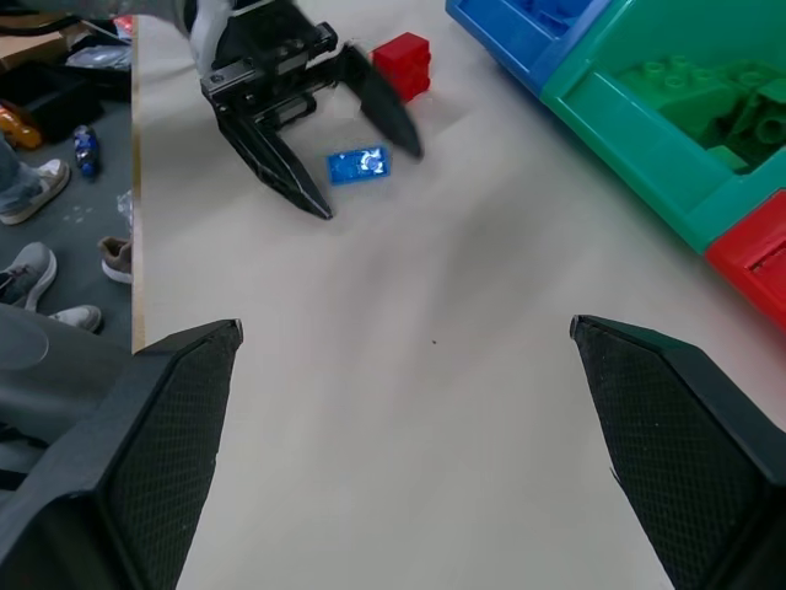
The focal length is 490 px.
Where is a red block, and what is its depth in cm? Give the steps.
Location: (402, 58)
Edge pixels: (393, 41), (425, 90)
Apparent size = √((425 - 393)² + (90 - 41)²) = 59 px
Real size ≈ 3.6 cm
Depth = focal length · real size / apparent size = 490 · 3.6 / 59 = 29.9 cm
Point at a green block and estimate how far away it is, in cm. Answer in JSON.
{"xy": [653, 134], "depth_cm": 20.6}
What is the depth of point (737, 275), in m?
0.17
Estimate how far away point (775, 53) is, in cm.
27.3
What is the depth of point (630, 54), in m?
0.24
